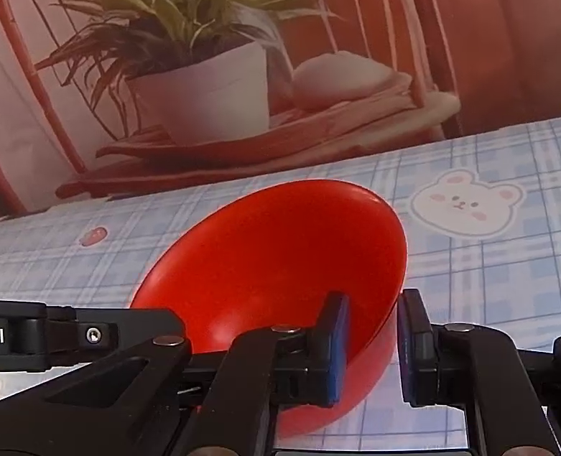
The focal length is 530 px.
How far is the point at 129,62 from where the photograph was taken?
1.573 ft

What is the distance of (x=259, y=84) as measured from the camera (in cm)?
46.8

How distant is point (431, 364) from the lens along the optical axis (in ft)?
0.317

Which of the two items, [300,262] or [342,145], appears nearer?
[300,262]

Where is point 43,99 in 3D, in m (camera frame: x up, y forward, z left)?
(0.132, 0.538, 0.264)

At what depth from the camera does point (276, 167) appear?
51.6 cm

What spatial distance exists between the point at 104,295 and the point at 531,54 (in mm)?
389

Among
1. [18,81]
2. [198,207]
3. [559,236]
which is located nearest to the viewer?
[559,236]

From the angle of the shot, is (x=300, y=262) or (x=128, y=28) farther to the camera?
(x=128, y=28)

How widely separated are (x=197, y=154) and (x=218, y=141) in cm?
3.2

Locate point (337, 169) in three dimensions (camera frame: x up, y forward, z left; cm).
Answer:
(4.0, 37.2, -3.9)

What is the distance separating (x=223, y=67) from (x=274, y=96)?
54 mm

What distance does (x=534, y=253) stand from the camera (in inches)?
9.45

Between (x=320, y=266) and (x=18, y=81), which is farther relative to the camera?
(x=18, y=81)

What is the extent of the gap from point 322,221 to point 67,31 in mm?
399

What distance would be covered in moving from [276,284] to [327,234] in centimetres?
3.3

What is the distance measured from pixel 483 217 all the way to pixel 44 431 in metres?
0.255

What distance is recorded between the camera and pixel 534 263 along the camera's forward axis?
0.237 m

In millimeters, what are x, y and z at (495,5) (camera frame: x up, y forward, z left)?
(179, 382, -170)

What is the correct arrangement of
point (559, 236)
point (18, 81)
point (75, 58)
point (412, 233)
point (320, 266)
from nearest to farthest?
1. point (320, 266)
2. point (559, 236)
3. point (412, 233)
4. point (75, 58)
5. point (18, 81)

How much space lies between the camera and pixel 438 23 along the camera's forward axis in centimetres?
40.7

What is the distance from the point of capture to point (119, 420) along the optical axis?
69mm

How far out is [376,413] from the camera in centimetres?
21.6
